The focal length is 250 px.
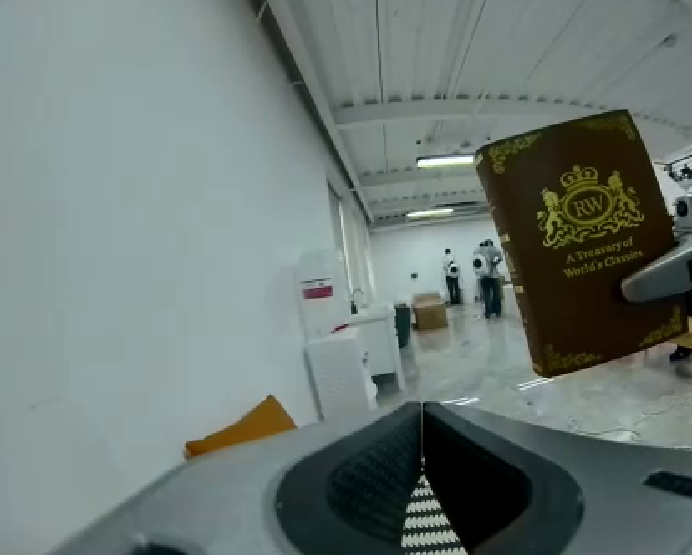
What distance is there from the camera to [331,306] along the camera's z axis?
1.412 meters

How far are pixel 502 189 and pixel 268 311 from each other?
43.99 inches

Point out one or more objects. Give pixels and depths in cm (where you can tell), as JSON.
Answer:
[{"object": "white wall", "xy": [84, 191]}, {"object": "book", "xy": [585, 241], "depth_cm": 13.9}]

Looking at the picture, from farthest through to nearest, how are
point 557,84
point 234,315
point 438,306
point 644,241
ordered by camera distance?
1. point 438,306
2. point 557,84
3. point 234,315
4. point 644,241

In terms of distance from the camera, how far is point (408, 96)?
215.8 centimetres

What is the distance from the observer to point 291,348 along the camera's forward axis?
1.299 metres

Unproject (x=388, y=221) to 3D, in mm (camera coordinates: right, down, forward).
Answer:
(760, -1043, 4576)

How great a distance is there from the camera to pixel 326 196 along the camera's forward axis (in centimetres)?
265.0

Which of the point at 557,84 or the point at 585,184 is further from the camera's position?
the point at 557,84

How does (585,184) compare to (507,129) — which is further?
(507,129)

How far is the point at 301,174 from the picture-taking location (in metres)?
1.924

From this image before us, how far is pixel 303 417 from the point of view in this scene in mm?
1216

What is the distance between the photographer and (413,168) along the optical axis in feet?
12.591

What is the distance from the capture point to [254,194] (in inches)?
47.18

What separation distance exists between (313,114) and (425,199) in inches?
103.56

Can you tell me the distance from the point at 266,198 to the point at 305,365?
0.915 metres

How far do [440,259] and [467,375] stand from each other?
8.432 feet

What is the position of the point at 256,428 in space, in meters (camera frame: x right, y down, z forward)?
(-0.288, 0.446, 0.708)
